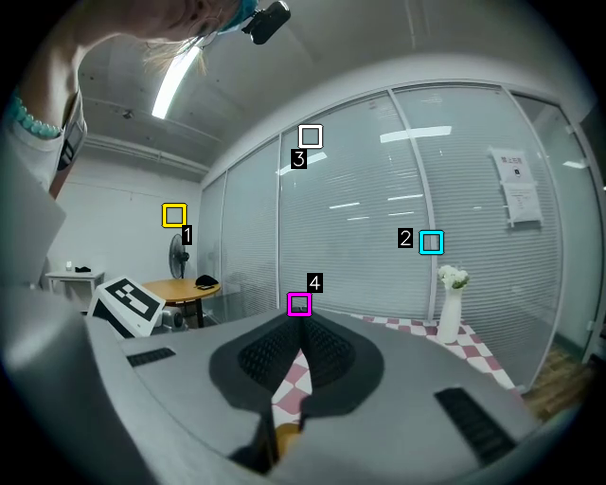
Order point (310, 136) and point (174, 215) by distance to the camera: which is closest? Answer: Of the two, point (310, 136) and point (174, 215), the one nearest the camera is point (310, 136).
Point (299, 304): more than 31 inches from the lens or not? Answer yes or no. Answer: yes
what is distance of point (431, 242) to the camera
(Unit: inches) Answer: The camera is separated from point (431, 242) by 24.1 inches.
